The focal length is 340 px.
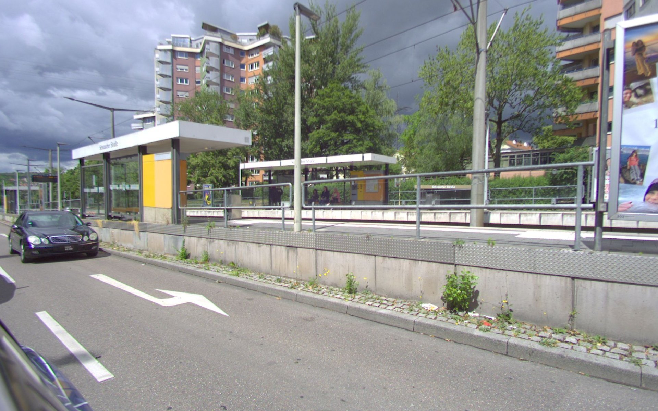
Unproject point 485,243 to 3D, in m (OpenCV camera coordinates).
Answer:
(1.99, 0.46, 4.21)

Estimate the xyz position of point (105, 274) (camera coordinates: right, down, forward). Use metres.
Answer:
(-5.01, 1.57, 7.86)

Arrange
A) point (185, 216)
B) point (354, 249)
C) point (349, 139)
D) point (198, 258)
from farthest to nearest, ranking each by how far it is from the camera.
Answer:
1. point (349, 139)
2. point (185, 216)
3. point (198, 258)
4. point (354, 249)

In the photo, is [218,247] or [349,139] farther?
[349,139]

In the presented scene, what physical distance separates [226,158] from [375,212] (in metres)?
33.2

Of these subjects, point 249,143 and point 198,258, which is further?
point 249,143

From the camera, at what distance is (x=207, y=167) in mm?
42676

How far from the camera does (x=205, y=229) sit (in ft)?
26.6

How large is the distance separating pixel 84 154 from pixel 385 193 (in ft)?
45.7

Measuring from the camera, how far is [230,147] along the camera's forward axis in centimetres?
1112

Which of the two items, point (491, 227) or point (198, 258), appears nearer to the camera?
point (491, 227)

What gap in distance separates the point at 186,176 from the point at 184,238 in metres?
1.93

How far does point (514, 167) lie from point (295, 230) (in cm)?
375

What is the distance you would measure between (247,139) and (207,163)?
113 ft

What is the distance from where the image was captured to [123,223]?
1194cm

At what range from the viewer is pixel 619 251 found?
3341mm

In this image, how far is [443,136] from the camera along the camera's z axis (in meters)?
39.2

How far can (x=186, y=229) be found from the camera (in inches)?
349

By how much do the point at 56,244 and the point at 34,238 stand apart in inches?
21.6

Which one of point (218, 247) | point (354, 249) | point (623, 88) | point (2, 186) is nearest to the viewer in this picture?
point (623, 88)

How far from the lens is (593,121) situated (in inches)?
1168

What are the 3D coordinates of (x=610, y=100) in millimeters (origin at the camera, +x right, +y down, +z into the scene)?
(2846, -1000, 3393)

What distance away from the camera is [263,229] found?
7269 mm
